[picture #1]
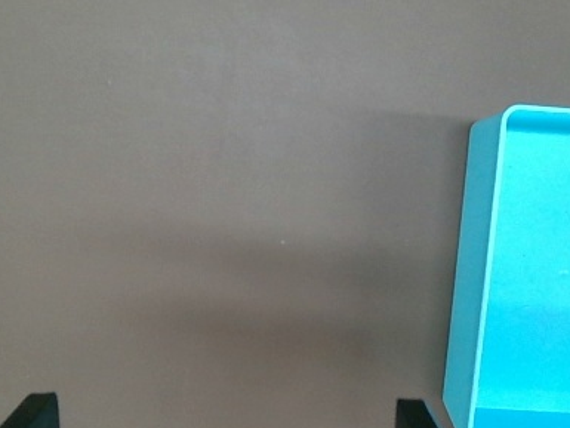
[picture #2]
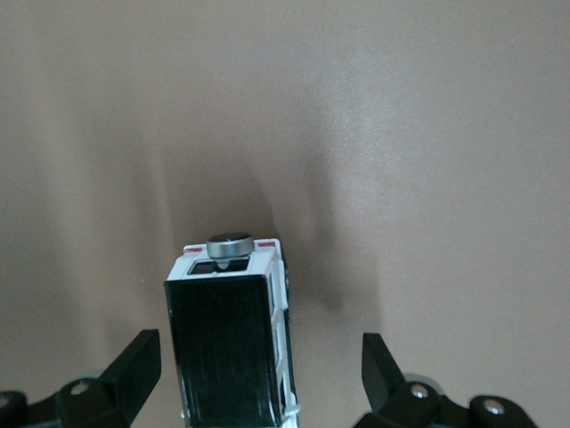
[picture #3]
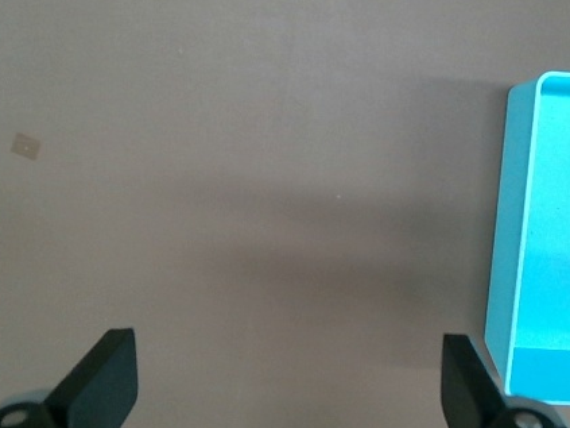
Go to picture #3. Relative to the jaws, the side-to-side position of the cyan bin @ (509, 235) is 20 cm right.
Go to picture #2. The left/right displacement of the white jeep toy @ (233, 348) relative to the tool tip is 1 cm left.
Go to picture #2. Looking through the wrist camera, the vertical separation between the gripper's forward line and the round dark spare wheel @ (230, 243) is 5 cm up.
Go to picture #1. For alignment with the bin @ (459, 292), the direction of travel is right.
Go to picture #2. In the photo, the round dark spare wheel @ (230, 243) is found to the left of the gripper.
